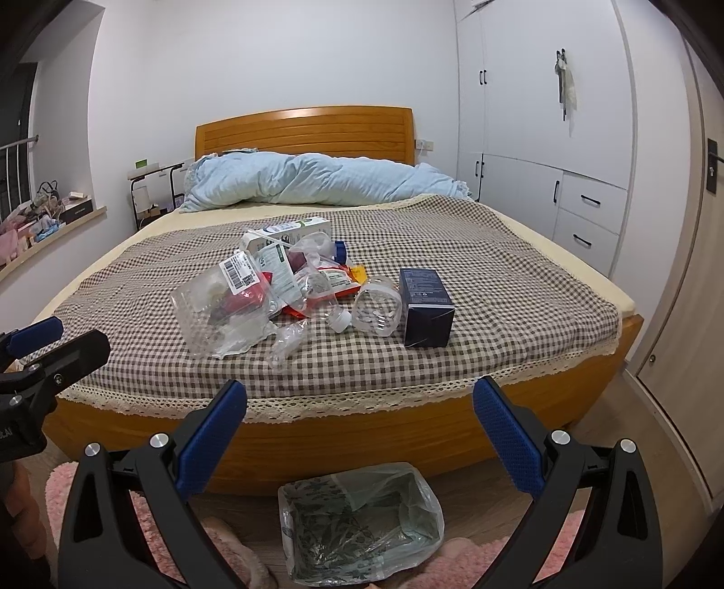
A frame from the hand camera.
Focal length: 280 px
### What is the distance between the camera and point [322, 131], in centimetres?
183.5 cm

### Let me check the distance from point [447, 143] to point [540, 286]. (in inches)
81.4 in

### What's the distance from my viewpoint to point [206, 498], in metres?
0.496 m

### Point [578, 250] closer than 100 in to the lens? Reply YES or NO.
YES

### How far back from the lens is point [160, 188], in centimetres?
174.6 cm

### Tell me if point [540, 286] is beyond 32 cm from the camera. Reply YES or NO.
YES

